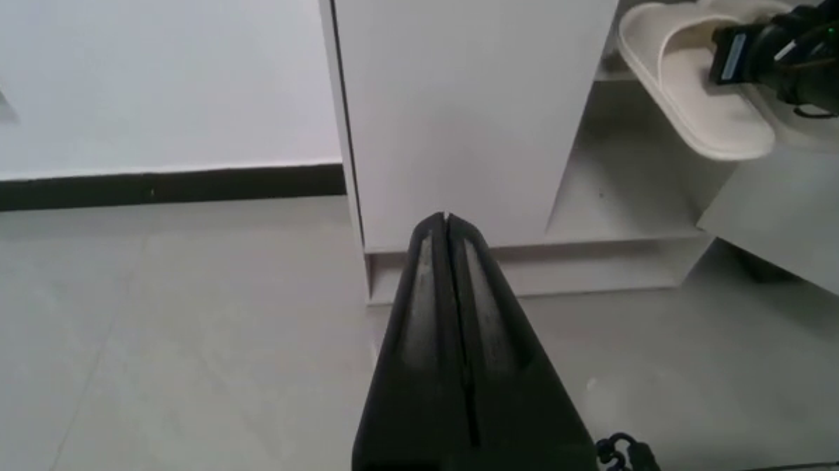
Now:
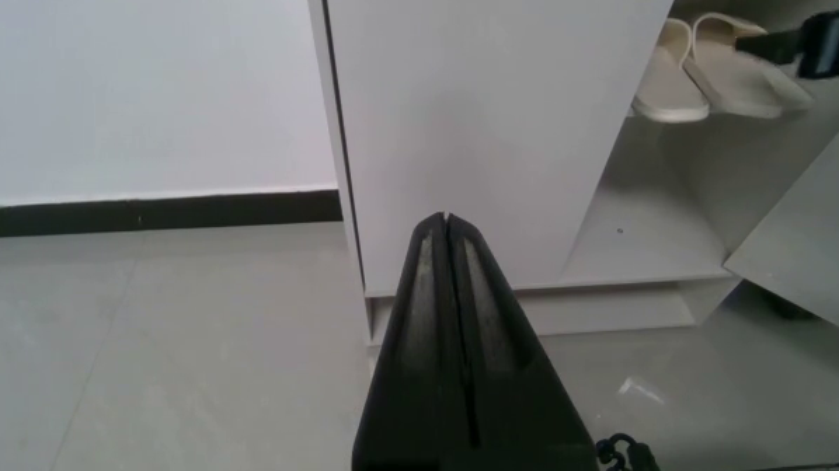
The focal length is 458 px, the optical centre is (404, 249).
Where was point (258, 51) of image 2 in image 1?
[266, 29]
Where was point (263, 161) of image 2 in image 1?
[269, 136]
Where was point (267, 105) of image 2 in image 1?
[274, 82]
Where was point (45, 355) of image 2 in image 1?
[67, 315]
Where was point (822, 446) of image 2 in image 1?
[786, 391]
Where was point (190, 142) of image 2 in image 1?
[201, 117]
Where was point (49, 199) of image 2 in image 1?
[69, 173]
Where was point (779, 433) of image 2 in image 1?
[747, 381]
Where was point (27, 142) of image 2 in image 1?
[50, 117]
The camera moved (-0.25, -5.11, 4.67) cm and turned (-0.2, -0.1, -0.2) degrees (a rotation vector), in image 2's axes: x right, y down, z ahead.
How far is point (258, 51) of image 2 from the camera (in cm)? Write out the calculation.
Same point in image 1: (266, 29)
Lens distortion: small
With the camera's turn undone = (266, 29) rotated by (0.2, 0.1, 0.2) degrees = (267, 27)
Shift in y = 27 - 51 = -24 px
Pixels from centre = 27 - 249 = -222 px
Depth = (focal length × move down - pixels from centre × move ahead) / shift = (458 × (-5.11) - (-222) × 4.67) / (-24) = (-2340.38 - (-1036.74)) / (-24) = -1303.64 / (-24) = 54.3 cm
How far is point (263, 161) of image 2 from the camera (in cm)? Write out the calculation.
Same point in image 1: (269, 136)
Lens distortion: small
With the camera's turn undone = (269, 136) rotated by (0.2, 0.1, 0.2) degrees = (270, 134)
Shift in y = 134 - 161 = -27 px
Pixels from centre = 134 - 249 = -115 px
Depth = (focal length × move down - pixels from centre × move ahead) / shift = (458 × (-5.11) - (-115) × 4.67) / (-27) = (-2340.38 - (-537.05)) / (-27) = -1803.33 / (-27) = 66.8 cm
